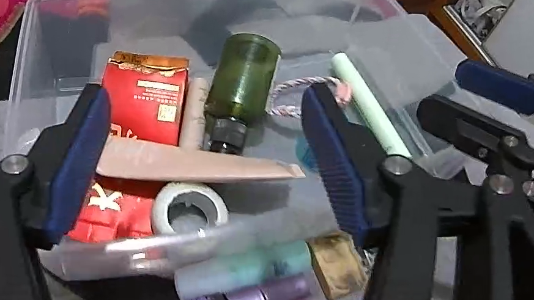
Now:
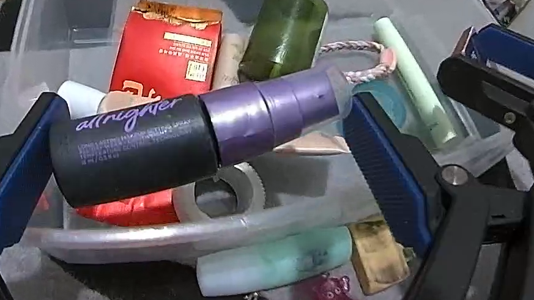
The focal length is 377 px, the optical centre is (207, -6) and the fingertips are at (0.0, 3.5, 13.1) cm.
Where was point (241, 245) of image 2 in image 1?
[212, 257]
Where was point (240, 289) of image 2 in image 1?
[213, 294]
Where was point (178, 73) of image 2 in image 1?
[151, 115]
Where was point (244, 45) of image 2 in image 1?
[208, 88]
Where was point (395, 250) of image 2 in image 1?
[353, 260]
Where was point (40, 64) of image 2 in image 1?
[31, 110]
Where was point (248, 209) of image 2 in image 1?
[216, 226]
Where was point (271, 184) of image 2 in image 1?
[236, 209]
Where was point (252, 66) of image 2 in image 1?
[216, 106]
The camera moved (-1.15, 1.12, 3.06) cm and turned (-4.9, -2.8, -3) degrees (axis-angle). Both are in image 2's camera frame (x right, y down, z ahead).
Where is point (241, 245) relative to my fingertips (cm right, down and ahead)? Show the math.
Same point in image 1: (212, 257)
Lens distortion: too large to triangulate
Depth ≈ 13.3 cm
Right of the camera ≈ 1.4 cm
Down from the camera ≈ 10.6 cm
Offset = (right, down, depth) - fingertips = (1.4, 10.6, 13.3) - (0.0, 3.5, 13.1) = (1.4, 7.1, 0.2) cm
Between the fingers? no
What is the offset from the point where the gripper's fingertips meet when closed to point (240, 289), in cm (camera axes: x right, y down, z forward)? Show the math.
Same point in image 1: (213, 294)
Lens distortion: too large to triangulate
Depth ≈ 12.3 cm
Right of the camera ≈ 1.4 cm
Down from the camera ≈ 12.6 cm
Offset = (right, down, depth) - fingertips = (1.4, 12.6, 12.3) - (0.0, 3.5, 13.1) = (1.4, 9.1, -0.8) cm
Between the fingers? no
